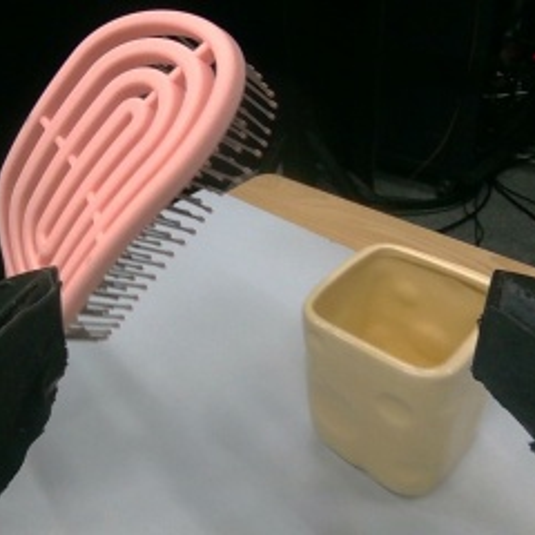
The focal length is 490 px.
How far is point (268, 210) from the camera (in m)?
0.583
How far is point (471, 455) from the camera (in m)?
0.287
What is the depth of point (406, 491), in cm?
26.5
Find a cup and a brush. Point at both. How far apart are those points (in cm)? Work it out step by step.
Cup: at (395, 362), depth ≈ 21.5 cm
Brush: at (117, 168), depth ≈ 14.0 cm
Offset across the image ≈ 12.9 cm
Depth offset = 21.5 - 14.0 = 7.5 cm
Straight-line distance = √(offset across the image² + depth offset²) = √(12.9² + 7.5²) = 14.9 cm
